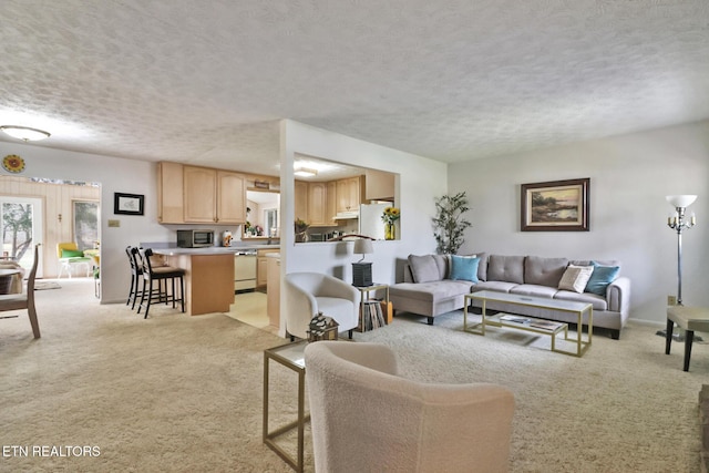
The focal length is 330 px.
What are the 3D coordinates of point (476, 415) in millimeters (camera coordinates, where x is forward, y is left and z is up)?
(914, -340, -498)

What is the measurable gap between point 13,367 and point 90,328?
1214 mm

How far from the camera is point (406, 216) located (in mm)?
5336

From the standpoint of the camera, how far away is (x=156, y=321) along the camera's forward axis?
4355mm

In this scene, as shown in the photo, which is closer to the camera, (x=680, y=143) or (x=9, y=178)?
(x=680, y=143)

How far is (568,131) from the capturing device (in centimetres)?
420

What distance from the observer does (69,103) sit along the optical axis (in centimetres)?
323

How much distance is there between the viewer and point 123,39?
2.15 meters

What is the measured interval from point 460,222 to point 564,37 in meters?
4.00

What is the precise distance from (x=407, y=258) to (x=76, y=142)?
507 cm

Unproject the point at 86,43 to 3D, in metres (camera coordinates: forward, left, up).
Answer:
(2.20, 1.79, 1.29)

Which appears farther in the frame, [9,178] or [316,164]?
[9,178]

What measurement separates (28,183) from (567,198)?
11.3 metres

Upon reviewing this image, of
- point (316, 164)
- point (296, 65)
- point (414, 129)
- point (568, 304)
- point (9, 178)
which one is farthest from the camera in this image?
point (9, 178)

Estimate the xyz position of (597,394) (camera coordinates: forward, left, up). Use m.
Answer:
(2.39, -1.76, -1.15)

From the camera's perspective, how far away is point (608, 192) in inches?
177

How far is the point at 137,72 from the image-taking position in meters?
2.61

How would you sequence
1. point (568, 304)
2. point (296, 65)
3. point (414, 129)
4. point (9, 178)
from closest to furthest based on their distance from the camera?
point (296, 65) → point (568, 304) → point (414, 129) → point (9, 178)

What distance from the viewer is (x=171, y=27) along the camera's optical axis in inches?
80.0

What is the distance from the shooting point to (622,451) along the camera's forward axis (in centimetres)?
178

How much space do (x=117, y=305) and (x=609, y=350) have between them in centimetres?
672

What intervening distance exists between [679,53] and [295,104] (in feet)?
10.1
